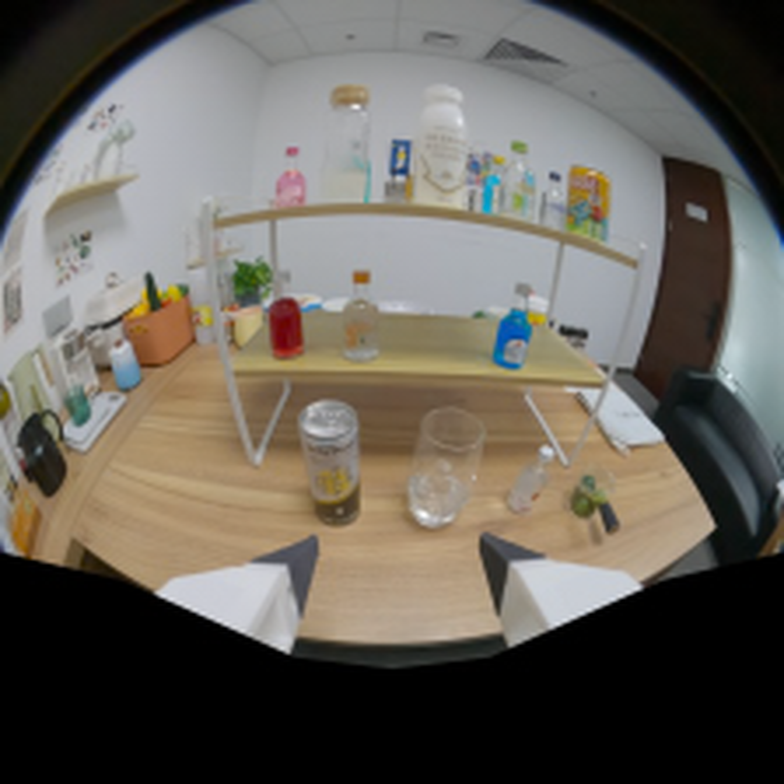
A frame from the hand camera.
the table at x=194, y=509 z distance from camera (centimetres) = 32
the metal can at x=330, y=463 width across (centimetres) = 5
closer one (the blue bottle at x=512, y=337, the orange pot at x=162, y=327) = blue bottle
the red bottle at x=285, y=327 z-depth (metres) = 0.31
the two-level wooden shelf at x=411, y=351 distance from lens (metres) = 0.36
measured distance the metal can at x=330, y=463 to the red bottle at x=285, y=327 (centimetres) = 15
